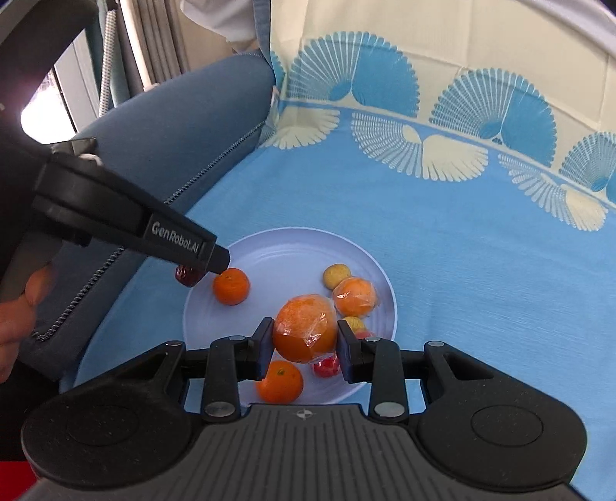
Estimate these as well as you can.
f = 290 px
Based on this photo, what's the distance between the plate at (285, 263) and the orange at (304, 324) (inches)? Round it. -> ~8 in
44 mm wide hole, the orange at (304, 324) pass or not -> yep
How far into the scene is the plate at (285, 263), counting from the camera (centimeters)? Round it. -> 31 cm.
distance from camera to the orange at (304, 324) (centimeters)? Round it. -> 13 cm.
